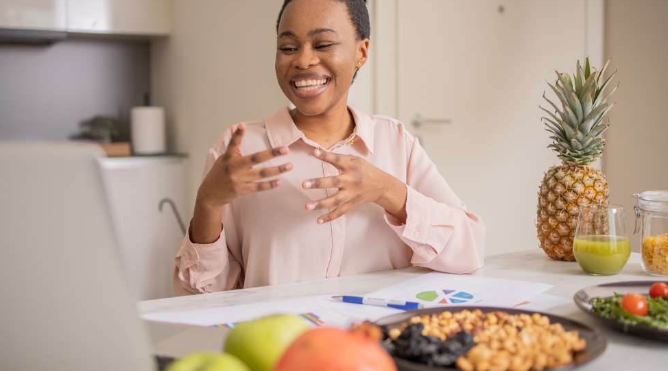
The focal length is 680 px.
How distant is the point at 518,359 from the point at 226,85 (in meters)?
2.74

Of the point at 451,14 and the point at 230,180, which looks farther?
the point at 451,14

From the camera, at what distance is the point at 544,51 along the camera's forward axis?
3.76 meters

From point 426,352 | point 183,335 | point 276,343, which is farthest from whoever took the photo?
point 183,335

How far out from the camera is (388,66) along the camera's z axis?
3.42 meters

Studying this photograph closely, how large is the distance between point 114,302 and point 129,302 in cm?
1

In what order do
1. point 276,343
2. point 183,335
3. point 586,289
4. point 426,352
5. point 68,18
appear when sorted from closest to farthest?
point 276,343
point 426,352
point 183,335
point 586,289
point 68,18

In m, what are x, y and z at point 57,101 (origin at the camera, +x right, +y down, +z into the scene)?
(-1.48, -0.45, 3.60)

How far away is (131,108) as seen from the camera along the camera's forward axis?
150 inches

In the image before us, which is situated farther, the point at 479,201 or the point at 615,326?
the point at 479,201

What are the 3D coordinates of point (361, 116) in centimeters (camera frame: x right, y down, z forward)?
(7, -18, 176)

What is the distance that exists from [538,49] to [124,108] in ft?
7.60

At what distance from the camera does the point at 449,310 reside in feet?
3.52

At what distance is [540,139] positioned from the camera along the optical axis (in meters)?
3.81

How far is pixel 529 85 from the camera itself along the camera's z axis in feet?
12.3

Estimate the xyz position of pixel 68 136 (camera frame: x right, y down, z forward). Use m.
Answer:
(-1.43, -0.27, 3.63)

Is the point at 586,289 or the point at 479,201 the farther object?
the point at 479,201

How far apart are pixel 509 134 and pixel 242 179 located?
8.71ft

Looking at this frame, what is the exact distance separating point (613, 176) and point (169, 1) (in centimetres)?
257

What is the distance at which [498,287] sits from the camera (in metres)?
1.40

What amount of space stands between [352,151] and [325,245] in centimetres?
25

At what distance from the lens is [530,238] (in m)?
3.82

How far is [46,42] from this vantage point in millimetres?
3527
